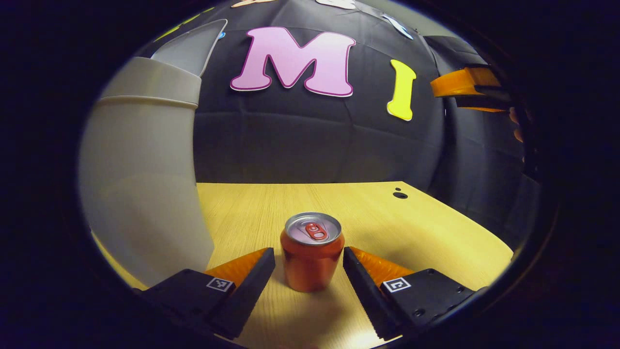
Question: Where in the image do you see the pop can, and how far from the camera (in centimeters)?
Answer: column 313, row 251, 12.3 centimetres

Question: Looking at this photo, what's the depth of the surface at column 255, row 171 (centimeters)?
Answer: 47.5 centimetres

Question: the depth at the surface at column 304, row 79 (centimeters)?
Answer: 35.0 centimetres

